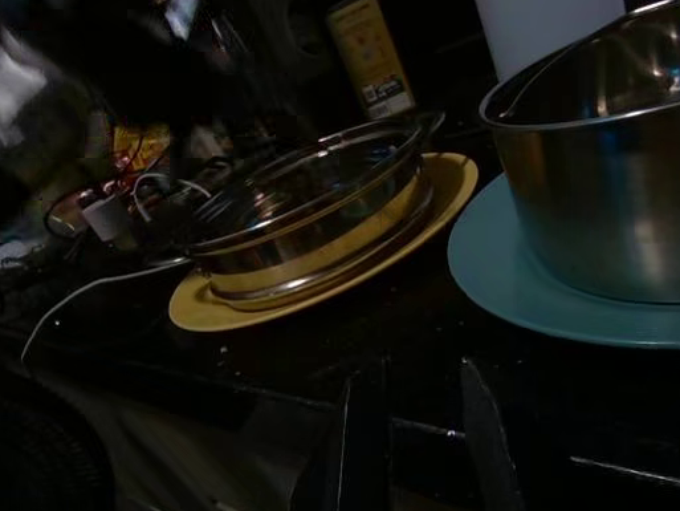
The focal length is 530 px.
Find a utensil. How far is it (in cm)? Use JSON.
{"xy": [316, 217], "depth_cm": 27.0}
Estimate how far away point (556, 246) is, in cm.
19.4
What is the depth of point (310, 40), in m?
0.636
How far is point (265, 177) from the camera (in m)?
0.388
